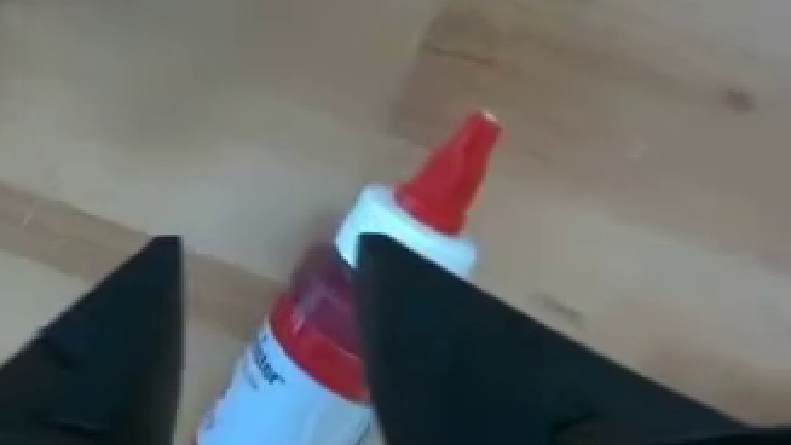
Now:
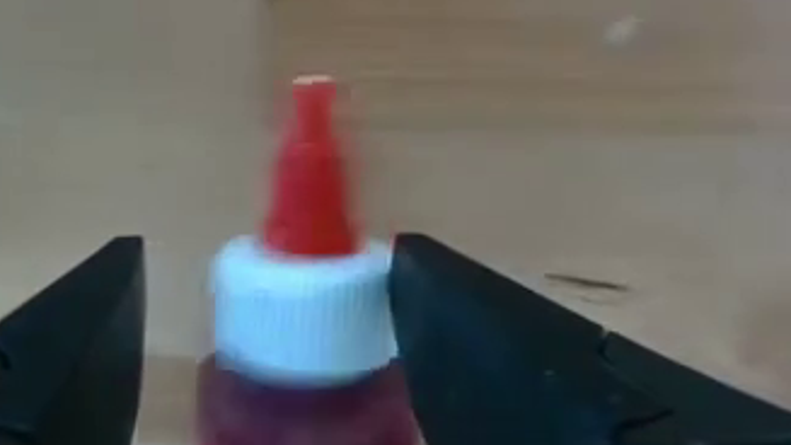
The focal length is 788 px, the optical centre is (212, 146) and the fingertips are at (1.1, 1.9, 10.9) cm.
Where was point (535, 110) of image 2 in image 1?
[567, 183]
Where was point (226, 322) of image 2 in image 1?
[343, 233]
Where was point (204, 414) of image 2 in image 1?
[297, 280]
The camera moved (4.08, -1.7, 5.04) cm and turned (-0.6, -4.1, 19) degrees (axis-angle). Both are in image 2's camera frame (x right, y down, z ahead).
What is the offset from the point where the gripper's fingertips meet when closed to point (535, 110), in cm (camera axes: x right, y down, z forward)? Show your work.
Same point in image 1: (567, 183)
Lens distortion: small
With the camera's turn undone = (567, 183) rotated by (0.6, 4.1, -19) degrees = (627, 45)
Shift in x = 627 − 535 = 92 px
Pixels from centre = 627 − 212 = 415 px
Depth = (focal length × move right − pixels from centre × move ahead) / shift = (788 × 4.08 − 415 × 5.04) / 92 = (3215.04 − 2091.6) / 92 = 1123.44 / 92 = 12.2 cm
Right of the camera = (x − centre x) × depth / focal length = (535 − 212) × 12.2 / 788 = 5.0 cm
Down from the camera = (y − centre y) × depth / focal length = (110 − 146) × 12.2 / 788 = -0.6 cm
Offset = (right, down, depth) − fingertips = (5.0, -0.6, 12.2) − (1.1, 1.9, 10.9) = (3.9, -2.5, 1.3) cm
Would closing now pinch that exact spot? no
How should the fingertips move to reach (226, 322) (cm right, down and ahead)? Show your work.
Same point in image 1: (343, 233)
Lens distortion: small
With the camera's turn undone = (343, 233) rotated by (0.6, 4.1, -19) degrees = (421, 169)
Shift in x = 421 − 226 = 195 px
Pixels from centre = 421 − 212 = 209 px
Depth = (focal length × move right − pixels from centre × move ahead) / shift = (788 × 4.08 − 209 × 5.04) / 195 = (3215.04 − 1053.36) / 195 = 2161.68 / 195 = 11.1 cm
Right of the camera = (x − centre x) × depth / focal length = (226 − 212) × 11.1 / 788 = 0.2 cm
Down from the camera = (y − centre y) × depth / focal length = (322 − 146) × 11.1 / 788 = 2.5 cm
Offset = (right, down, depth) − fingertips = (0.2, 2.5, 11.1) − (1.1, 1.9, 10.9) = (-0.9, 0.6, 0.2) cm
Would closing now pinch that exact spot? yes
